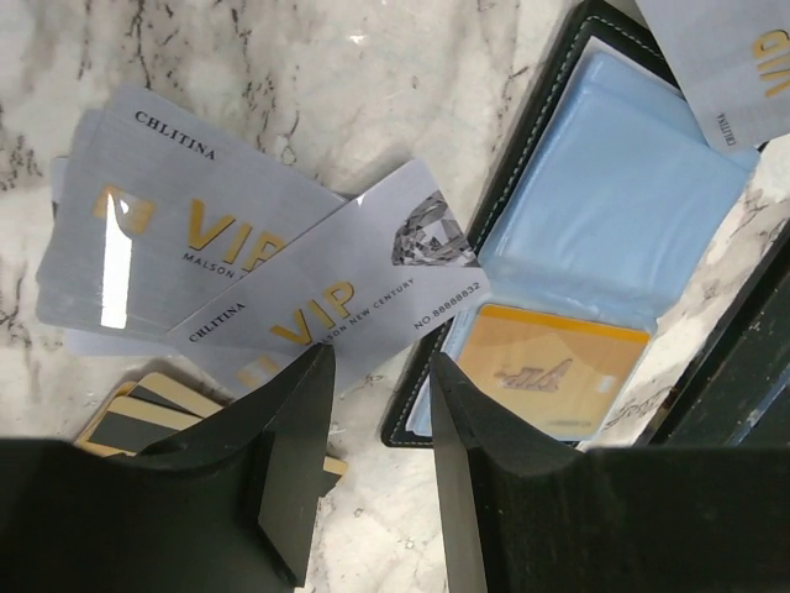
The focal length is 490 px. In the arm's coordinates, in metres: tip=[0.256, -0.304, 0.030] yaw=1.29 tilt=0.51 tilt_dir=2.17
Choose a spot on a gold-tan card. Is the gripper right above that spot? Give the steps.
Gold-tan card: pixel (558, 371)
Spot straight below the gripper: (368, 345)
Offset right in the picture ≈ 0.076 m
Offset up in the picture ≈ -0.026 m
Picture right, in the arm's axes = (cos(yaw), sin(yaw)) = (cos(1.29), sin(1.29)) = (0.277, 0.961)
Picture up, in the arm's axes = (-sin(yaw), cos(yaw)) = (-0.961, 0.277)
Move = offset right × picture right + offset up × picture up = 0.076 × (0.277, 0.961) + (-0.026) × (-0.961, 0.277) = (0.046, 0.066) m
New position = tip + move = (0.256, -0.304) + (0.046, 0.066) = (0.302, -0.238) m
Distance to move = √(0.046² + 0.066²) = 0.080 m
Lined up (within 0.02 m)? 0.080 ≥ 0.02, so no
